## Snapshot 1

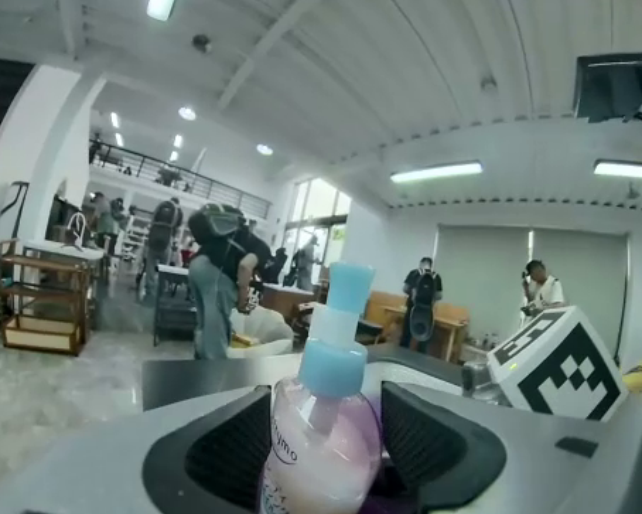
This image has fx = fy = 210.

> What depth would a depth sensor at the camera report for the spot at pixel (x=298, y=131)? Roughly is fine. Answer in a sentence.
It's roughly 2.9 meters from the lens.
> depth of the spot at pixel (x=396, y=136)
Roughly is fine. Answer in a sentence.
The spot at pixel (x=396, y=136) sits about 2.5 meters away.
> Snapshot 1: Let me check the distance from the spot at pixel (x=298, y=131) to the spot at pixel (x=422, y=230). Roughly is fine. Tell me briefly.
Around 3.0 meters.
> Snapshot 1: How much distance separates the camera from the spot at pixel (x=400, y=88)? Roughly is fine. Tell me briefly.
Depth: 1.8 meters.
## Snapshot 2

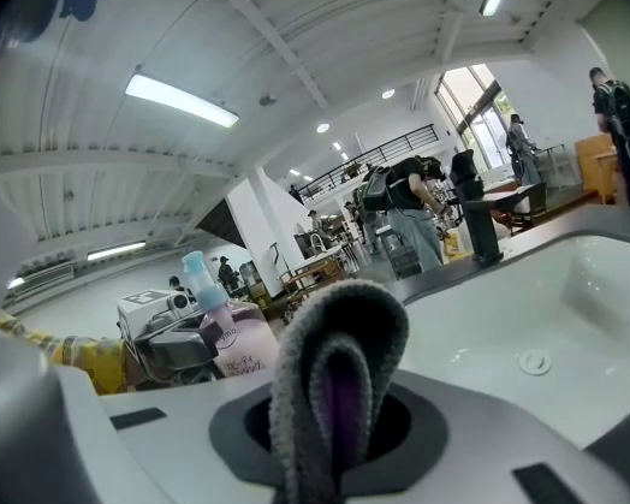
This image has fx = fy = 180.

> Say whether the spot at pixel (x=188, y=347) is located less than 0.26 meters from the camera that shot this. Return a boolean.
True
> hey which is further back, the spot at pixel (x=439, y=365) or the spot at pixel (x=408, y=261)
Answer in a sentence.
It's the spot at pixel (x=408, y=261).
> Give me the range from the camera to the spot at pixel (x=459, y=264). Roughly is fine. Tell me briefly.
0.3 meters or so.
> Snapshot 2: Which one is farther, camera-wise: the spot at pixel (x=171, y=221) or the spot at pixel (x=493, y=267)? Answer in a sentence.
My answer is the spot at pixel (x=171, y=221).
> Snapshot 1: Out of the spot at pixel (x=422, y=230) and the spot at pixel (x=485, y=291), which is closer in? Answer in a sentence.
That would be the spot at pixel (x=485, y=291).
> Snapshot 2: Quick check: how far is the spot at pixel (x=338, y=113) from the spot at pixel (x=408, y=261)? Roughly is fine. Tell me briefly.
Estimated: 2.5 meters.
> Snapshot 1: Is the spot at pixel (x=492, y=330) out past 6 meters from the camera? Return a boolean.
False
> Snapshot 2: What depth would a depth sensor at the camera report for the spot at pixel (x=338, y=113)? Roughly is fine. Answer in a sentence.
The depth is 2.5 meters.
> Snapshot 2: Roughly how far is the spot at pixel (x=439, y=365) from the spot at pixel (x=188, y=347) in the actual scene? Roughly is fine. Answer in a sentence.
My estimate is 0.2 meters.
